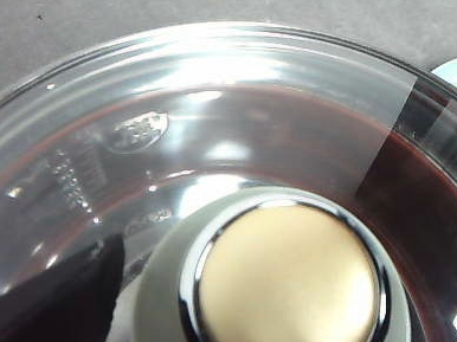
Tell me how to nudge the arm so it's aiming right at the lid @ (248,219).
Left: 10 mm, up: 13 mm.
How far from the camera would you say the lid @ (248,219) is?
Roughly 121 mm.
